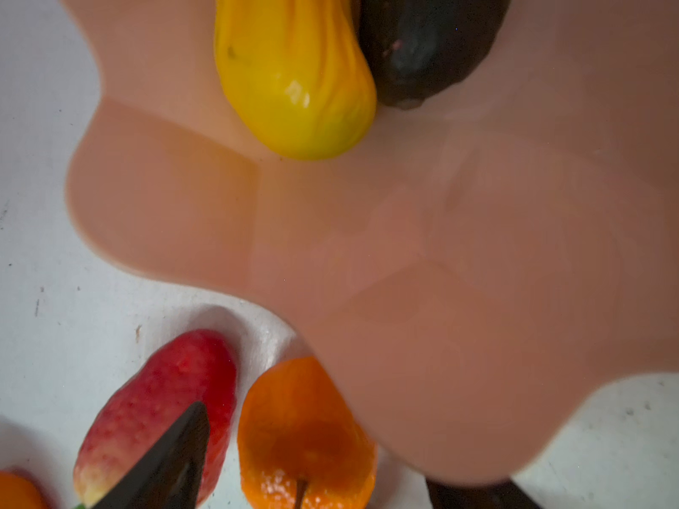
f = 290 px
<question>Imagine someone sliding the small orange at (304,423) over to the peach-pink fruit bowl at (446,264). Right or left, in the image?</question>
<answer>right</answer>
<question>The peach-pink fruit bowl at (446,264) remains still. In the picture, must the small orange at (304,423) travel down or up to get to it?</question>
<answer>up</answer>
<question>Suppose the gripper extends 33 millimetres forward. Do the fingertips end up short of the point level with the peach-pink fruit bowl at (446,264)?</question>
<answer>no</answer>
